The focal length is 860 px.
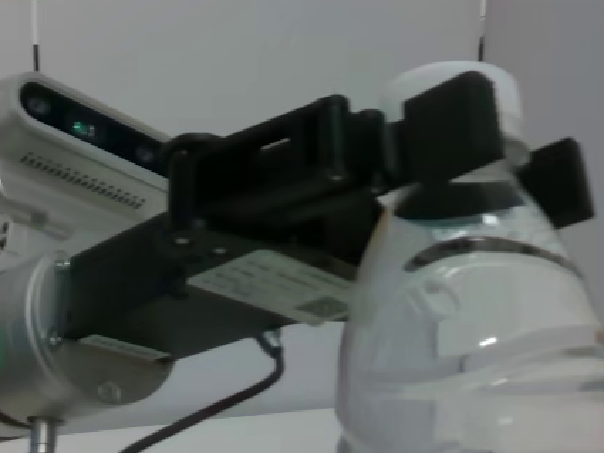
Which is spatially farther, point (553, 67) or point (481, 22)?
point (481, 22)

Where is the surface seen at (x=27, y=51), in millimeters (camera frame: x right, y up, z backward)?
(-223, 142, -691)

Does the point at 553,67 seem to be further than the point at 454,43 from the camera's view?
No

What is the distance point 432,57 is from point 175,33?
241 millimetres

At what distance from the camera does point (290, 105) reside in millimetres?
768

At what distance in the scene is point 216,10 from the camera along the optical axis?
0.73 metres

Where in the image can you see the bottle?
(485, 367)

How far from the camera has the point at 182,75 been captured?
734mm

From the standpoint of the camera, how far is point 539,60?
0.73m

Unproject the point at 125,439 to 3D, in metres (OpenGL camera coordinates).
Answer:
(-0.149, -0.180, -0.728)

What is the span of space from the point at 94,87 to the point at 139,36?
58 mm

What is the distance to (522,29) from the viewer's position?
2.465 ft

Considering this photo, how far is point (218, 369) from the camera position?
2.598 ft

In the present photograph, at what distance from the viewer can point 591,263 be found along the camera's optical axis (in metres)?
0.68

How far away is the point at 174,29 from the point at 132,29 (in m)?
0.04

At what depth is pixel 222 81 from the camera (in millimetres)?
745

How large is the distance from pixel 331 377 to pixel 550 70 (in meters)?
0.34
